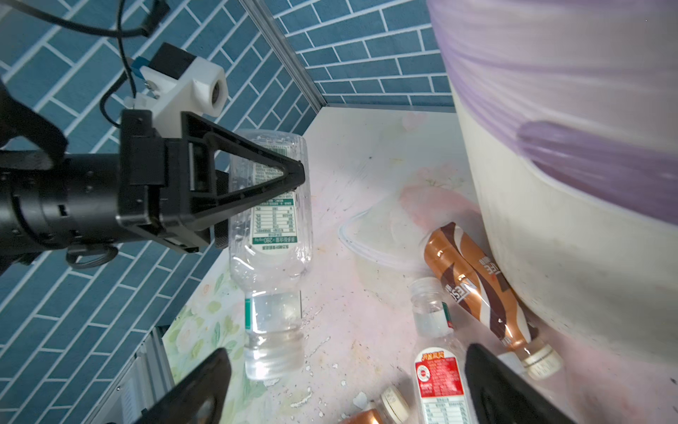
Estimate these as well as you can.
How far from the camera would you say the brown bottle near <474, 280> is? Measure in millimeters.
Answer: 258mm
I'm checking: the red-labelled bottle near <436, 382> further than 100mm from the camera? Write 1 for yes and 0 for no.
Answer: 1
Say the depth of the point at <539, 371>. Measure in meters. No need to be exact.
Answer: 0.22m
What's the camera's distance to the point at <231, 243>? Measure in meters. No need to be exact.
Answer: 0.15m
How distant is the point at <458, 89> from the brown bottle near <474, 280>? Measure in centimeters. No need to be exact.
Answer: 21cm
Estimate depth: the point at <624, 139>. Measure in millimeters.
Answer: 56mm
